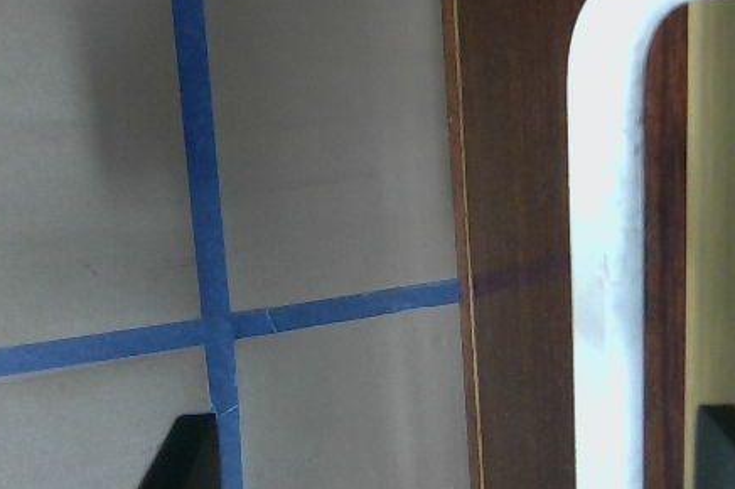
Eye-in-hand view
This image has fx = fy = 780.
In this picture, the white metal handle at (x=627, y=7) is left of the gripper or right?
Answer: right
